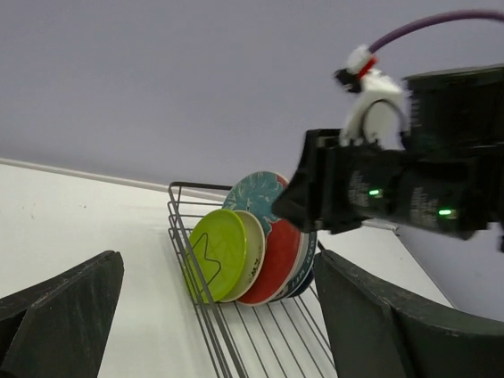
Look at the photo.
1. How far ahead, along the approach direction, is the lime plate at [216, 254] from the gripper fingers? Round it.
9 inches forward.
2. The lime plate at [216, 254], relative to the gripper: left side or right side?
Hmm, left.
